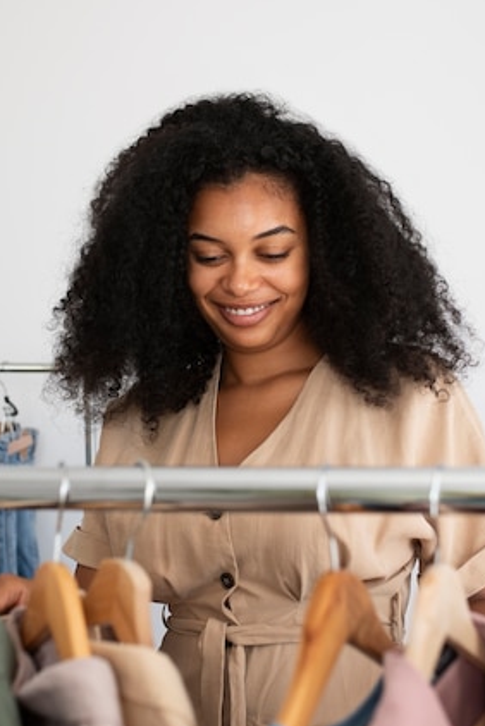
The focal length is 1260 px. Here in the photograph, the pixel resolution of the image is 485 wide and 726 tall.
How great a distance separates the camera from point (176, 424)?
173 centimetres

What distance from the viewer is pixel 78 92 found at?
299 cm

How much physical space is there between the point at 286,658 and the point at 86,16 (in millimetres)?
1922

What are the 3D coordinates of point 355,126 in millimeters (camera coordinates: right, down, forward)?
(266, -558, 2956)

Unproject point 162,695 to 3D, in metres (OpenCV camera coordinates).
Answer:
(-0.05, 0.22, 0.83)

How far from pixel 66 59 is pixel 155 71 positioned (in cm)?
22

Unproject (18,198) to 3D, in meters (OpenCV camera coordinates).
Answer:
(-0.54, -0.39, 3.02)

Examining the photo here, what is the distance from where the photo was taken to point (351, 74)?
2.95 metres

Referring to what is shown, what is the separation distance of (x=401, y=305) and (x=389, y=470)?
0.77m

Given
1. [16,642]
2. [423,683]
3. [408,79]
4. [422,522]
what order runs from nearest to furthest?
[423,683], [16,642], [422,522], [408,79]

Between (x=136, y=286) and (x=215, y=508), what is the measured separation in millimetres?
847

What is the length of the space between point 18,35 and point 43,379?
2.73 ft

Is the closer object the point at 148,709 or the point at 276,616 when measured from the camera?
the point at 148,709

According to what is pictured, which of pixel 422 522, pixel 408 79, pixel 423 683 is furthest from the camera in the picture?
pixel 408 79

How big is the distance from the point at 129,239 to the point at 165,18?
142 centimetres

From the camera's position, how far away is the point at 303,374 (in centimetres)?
169

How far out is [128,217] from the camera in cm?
170

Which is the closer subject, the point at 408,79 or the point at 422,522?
the point at 422,522

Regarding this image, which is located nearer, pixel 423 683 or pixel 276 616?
pixel 423 683

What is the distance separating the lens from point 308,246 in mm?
1670

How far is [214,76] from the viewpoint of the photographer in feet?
9.69

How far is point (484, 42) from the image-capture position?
9.55 feet

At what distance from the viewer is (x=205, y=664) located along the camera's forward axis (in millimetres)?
1554
